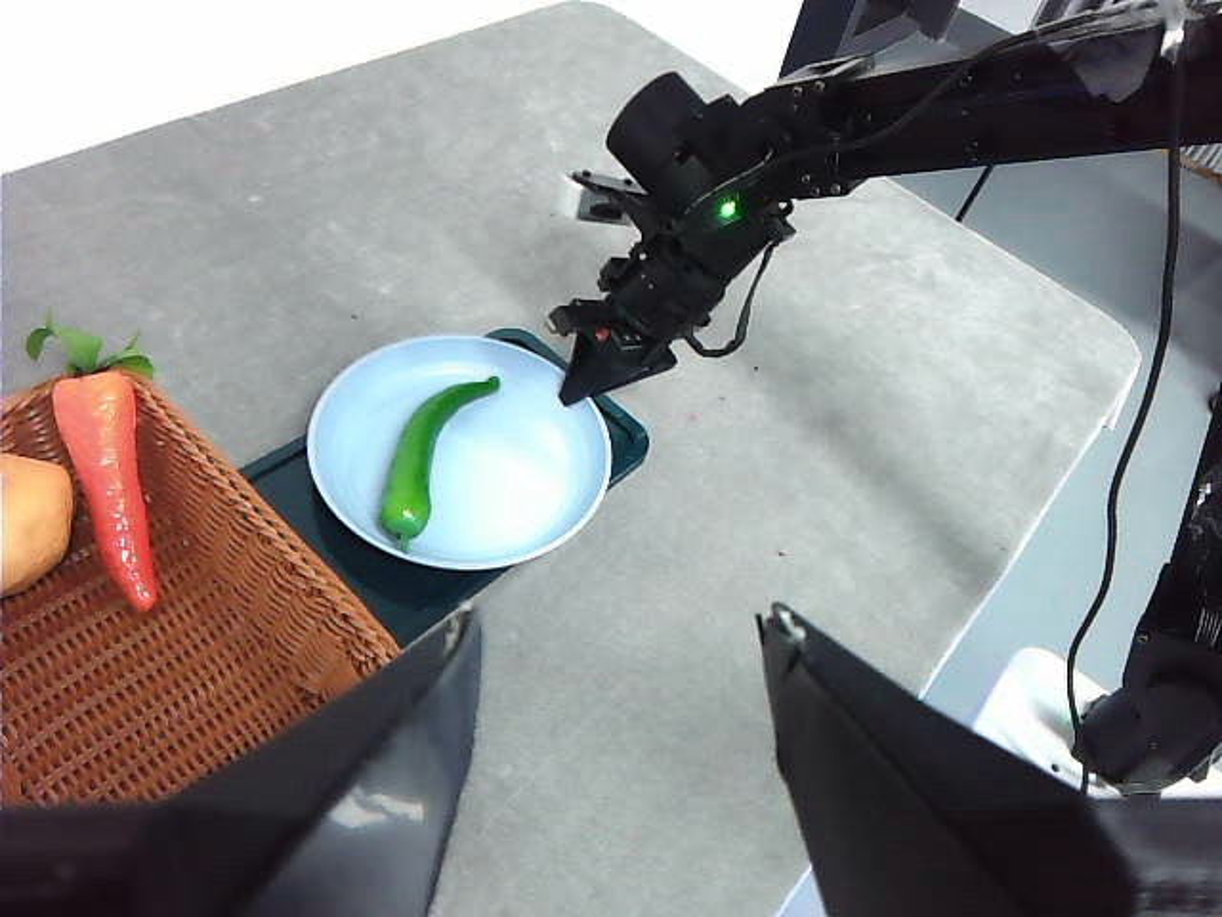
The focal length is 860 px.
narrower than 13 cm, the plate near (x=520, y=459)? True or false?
false
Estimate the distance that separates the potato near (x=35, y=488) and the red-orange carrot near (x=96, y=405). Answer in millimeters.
54 mm
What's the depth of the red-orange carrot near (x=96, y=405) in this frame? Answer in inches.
19.1 in
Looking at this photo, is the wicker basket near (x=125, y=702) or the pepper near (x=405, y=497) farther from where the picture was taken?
the pepper
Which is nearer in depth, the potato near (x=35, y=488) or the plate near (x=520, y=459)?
the potato
